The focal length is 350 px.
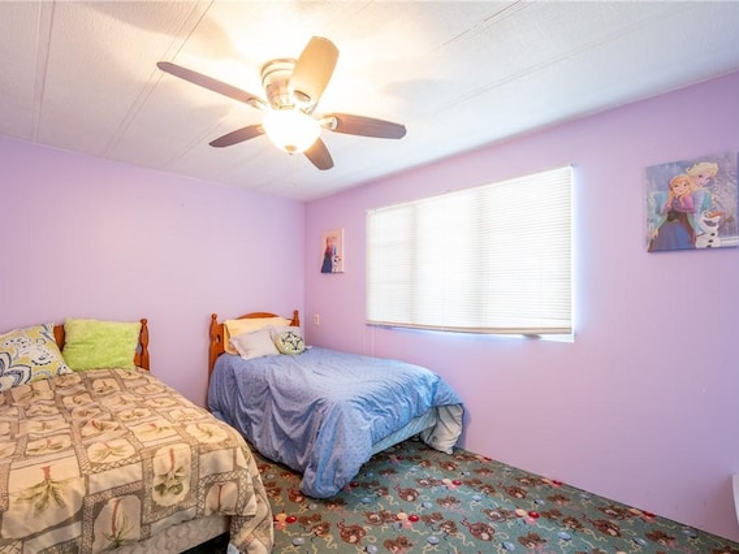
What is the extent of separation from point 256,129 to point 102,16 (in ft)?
2.18

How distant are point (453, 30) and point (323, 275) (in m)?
2.84

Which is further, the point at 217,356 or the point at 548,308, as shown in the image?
the point at 217,356

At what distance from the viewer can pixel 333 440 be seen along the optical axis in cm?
205

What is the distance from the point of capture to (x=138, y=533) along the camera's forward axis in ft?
4.50

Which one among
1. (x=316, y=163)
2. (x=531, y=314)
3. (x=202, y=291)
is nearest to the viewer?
(x=316, y=163)

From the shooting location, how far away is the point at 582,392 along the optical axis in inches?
85.3

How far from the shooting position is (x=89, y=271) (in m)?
2.80

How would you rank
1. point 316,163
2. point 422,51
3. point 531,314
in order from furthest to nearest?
point 531,314 → point 316,163 → point 422,51

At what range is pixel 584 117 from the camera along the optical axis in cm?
217

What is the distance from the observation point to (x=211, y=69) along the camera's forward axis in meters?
1.72

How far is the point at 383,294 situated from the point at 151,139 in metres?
2.18

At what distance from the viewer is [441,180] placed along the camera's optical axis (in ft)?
9.54

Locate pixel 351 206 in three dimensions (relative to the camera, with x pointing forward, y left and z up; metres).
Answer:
(3.68, 0.18, 0.74)

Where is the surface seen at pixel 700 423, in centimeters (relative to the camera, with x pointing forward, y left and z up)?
(177, -169, -75)

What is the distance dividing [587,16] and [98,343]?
3.48m

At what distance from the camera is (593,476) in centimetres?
211

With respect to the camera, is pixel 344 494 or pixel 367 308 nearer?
pixel 344 494

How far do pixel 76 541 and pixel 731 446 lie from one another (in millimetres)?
2825

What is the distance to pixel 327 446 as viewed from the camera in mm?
2042

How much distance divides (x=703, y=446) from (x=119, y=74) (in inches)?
136

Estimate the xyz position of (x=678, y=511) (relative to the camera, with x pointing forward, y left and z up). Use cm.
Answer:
(183, -163, -124)

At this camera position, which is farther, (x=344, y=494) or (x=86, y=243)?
(x=86, y=243)
